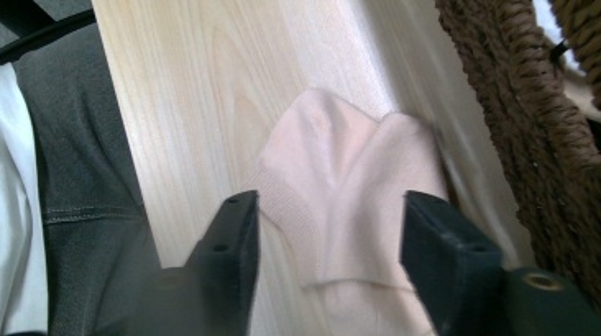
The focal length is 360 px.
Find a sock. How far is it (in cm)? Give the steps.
Position in the image: (342, 161)
Edge pixels: (330, 330), (355, 109)
Apparent size = √((355 − 330)² + (330 − 109)²) = 222 px
True size ≈ 11.2 cm
Distance = focal length × true size / apparent size = 360 × 11.2 / 222 = 18.2 cm
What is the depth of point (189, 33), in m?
0.205
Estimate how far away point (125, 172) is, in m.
0.308
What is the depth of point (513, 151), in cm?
15.4
